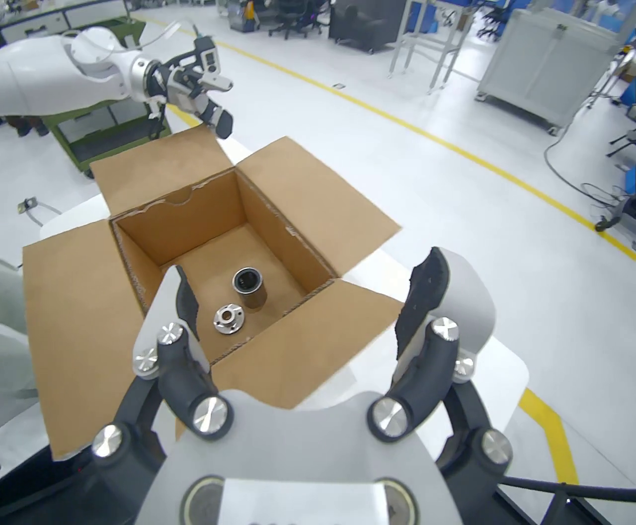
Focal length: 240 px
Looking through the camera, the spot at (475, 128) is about 2.32 m away.
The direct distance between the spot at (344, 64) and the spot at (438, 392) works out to 4.20 m.
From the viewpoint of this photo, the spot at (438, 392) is 0.06 m away.
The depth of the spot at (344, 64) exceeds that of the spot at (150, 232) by 2.79 m.
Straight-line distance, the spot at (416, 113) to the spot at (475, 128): 0.63 m.
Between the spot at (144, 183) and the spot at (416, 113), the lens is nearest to the spot at (144, 183).
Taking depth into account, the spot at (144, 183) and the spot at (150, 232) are 0.09 m apart.
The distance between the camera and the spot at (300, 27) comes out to 3.73 m.
